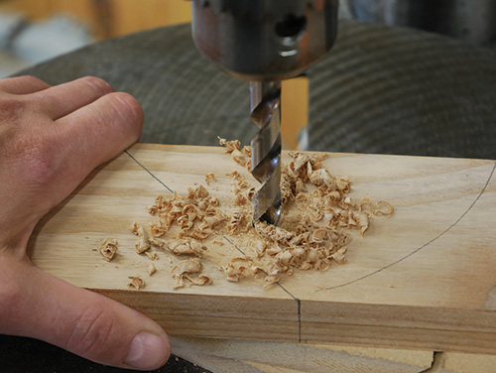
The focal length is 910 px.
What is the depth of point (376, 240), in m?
0.400
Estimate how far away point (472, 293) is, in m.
0.376
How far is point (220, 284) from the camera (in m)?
0.384
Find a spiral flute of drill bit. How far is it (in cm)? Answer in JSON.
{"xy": [266, 150], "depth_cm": 38.9}
